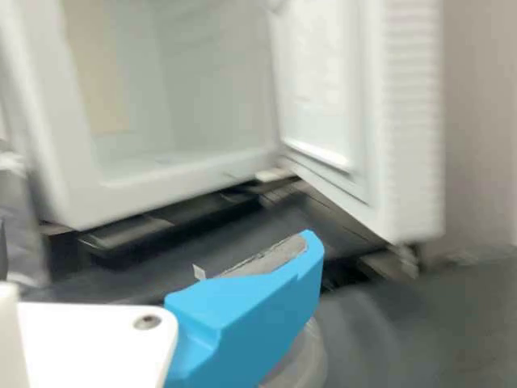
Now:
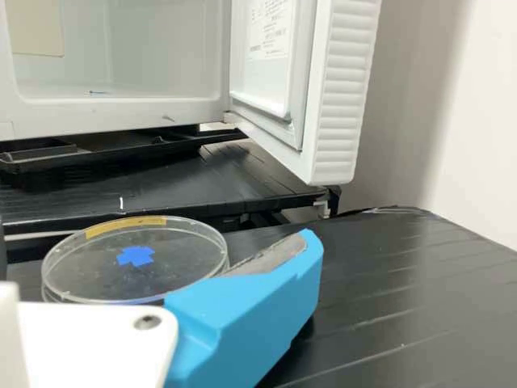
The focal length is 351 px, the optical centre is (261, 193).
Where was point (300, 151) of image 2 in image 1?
[369, 204]
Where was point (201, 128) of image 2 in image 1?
[258, 176]
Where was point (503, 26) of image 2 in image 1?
out of view
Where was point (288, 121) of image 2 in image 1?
[352, 174]
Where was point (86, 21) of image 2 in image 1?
[144, 95]
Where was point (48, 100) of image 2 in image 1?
[124, 181]
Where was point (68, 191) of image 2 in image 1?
[149, 263]
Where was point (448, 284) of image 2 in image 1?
out of view
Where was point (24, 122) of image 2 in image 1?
[106, 204]
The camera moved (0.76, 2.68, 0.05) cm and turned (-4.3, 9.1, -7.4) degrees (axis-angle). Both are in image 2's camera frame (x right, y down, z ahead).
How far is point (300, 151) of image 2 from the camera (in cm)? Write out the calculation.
Same point in image 1: (369, 204)
Lens distortion: small
Without the rotation = (369, 204) rotated by (4.3, -9.1, 7.4) degrees = (310, 188)
Disparity in y = 188 - 151 = 37 px
Pixels from centre = 188 - 193 = -5 px
Depth = (focal length * move down - pixels from centre * move ahead) / disparity = (351 * 2.68 - (-5) * 0.05) / 37 = (940.68 - (-0.25)) / 37 = 940.93 / 37 = 25.4 cm
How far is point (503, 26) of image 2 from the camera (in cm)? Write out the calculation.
Same point in image 1: out of view, so can't triangulate
Estimated depth ≈ 24.1 cm
